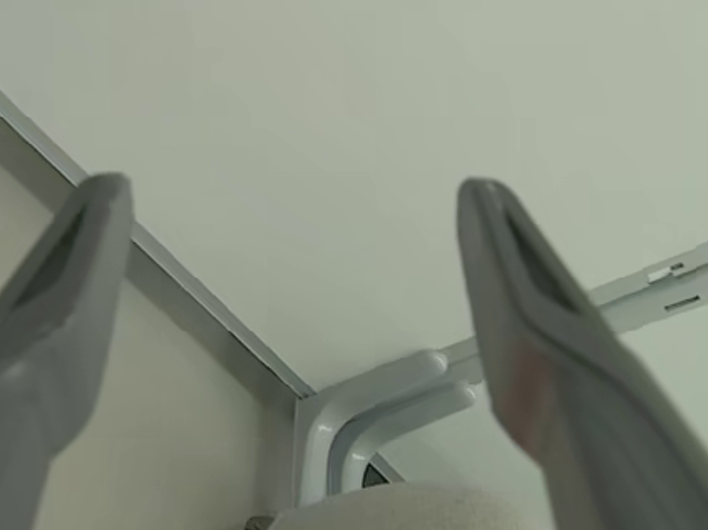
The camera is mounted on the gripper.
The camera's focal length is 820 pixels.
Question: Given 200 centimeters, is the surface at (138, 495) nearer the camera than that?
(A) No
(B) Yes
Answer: B

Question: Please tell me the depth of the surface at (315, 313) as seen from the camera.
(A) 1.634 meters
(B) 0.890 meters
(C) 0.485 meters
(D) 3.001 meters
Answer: B

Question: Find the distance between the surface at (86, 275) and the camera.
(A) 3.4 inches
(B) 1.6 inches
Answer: A

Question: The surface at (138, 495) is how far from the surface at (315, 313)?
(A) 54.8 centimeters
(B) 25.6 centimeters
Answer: B

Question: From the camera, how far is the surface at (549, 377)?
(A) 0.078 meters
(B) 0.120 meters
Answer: A

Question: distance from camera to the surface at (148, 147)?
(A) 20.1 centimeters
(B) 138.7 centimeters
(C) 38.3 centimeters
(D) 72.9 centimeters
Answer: D

